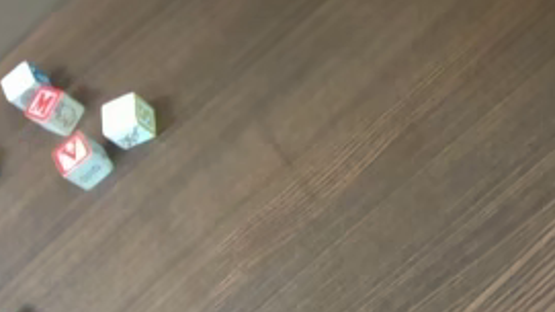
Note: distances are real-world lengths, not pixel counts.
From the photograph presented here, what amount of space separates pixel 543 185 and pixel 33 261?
404 millimetres

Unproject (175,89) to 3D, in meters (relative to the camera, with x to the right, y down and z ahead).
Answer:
(-0.085, -0.056, 0.578)

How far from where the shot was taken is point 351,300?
0.424m

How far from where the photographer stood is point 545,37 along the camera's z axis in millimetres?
444

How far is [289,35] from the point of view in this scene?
1.793ft

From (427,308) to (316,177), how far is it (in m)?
0.127

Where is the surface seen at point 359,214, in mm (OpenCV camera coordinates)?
(57, 40, 448)

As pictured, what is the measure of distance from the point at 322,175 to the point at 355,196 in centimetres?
3.2

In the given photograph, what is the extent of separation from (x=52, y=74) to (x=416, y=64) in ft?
1.184

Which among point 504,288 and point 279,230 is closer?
point 504,288

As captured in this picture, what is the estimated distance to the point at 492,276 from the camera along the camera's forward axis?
1.278ft

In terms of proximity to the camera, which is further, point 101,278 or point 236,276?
point 101,278

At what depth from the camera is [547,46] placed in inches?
17.34

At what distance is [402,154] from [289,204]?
0.287 ft

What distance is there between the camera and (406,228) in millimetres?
428

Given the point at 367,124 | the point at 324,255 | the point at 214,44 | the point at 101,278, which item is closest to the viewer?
the point at 324,255

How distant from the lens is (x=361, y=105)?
0.486 metres

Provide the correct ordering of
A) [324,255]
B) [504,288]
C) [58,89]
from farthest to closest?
1. [58,89]
2. [324,255]
3. [504,288]

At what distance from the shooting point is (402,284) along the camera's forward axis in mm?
413

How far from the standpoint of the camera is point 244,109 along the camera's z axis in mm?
533

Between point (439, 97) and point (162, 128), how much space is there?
9.14 inches

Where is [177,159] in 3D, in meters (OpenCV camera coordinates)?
(-0.078, 0.003, 0.542)

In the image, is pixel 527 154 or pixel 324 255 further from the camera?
pixel 324 255
